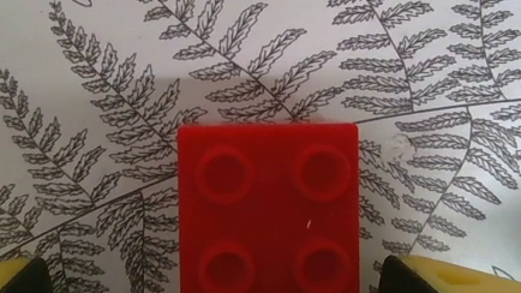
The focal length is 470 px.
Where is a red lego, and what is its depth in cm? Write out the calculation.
Position in the image: (268, 257)
Opposite edges: (180, 259), (358, 259)
Size in pixels = 358 - 180 = 178 px
Physical size ≈ 3.1 cm
Depth = focal length * physical size / size in pixels = 470 * 3.1 / 178 = 8.2 cm
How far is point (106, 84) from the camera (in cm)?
9.9
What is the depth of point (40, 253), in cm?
9.9
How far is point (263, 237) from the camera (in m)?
0.080
